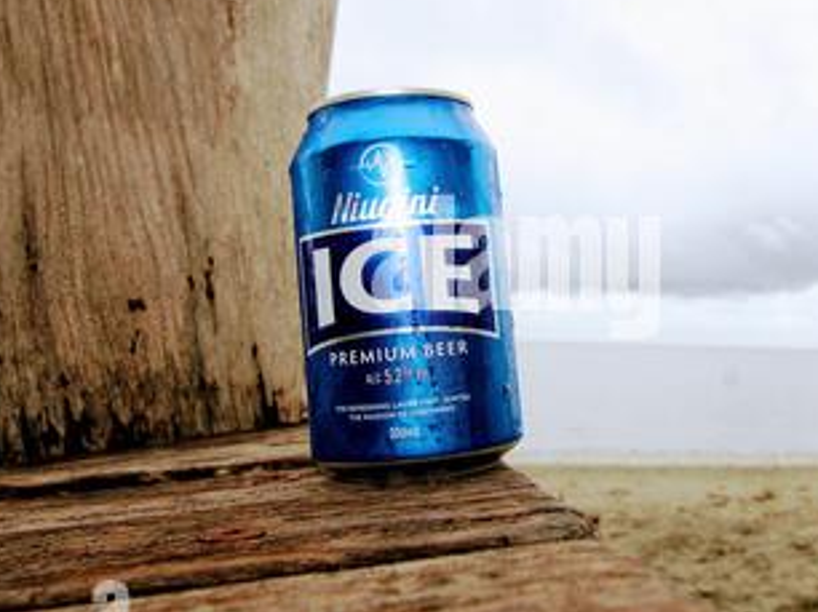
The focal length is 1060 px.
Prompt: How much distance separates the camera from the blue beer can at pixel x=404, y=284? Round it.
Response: 33 cm, roughly.

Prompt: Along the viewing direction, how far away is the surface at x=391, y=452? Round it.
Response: Looks like 33 cm.

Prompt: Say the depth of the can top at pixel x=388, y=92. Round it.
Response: About 36 cm from the camera.

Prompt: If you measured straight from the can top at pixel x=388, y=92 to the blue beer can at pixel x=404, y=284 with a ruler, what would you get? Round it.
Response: About 7 cm, straight-line.

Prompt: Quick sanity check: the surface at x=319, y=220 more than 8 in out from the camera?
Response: yes

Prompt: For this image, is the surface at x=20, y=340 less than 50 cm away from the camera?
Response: yes

